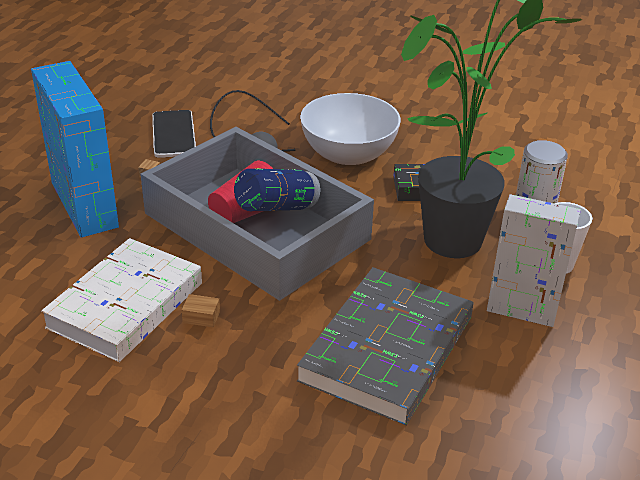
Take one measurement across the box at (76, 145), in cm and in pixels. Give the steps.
Actual size ≈ 26.4 cm
Edges: (61, 62), (93, 233)
Size in pixels = √((93 − 61)² + (233 − 62)²) = 174 px
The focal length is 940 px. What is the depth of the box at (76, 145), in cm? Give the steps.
Distance from the camera = focal length × actual size ÷ size in pixels = 940 × 26.4 ÷ 174 = 142.6 cm
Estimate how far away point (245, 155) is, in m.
1.550
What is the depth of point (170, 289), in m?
1.288
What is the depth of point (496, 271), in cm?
126.8
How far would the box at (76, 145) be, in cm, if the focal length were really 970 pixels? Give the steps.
Distance from the camera = focal length × actual size ÷ size in pixels = 970 × 26.4 ÷ 174 = 147.2 cm
